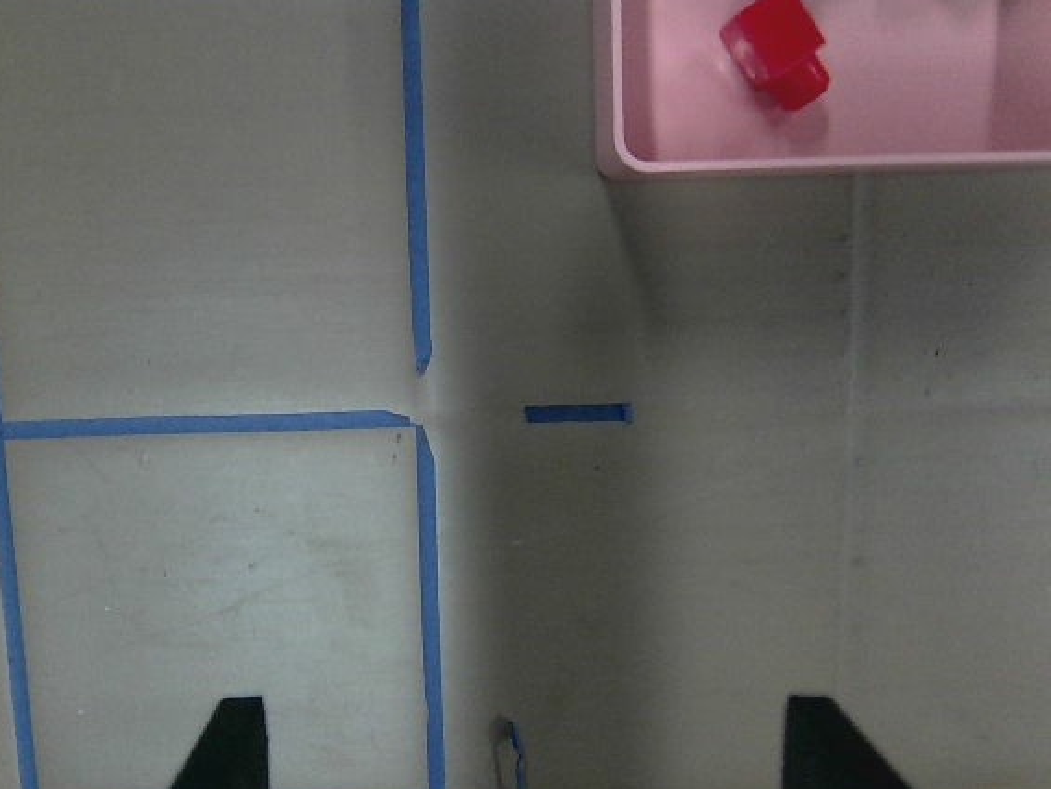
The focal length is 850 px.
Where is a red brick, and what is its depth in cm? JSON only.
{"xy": [773, 43], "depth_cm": 42.3}
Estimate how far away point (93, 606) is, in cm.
49.1
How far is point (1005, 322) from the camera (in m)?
0.475
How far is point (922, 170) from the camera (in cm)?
46.3
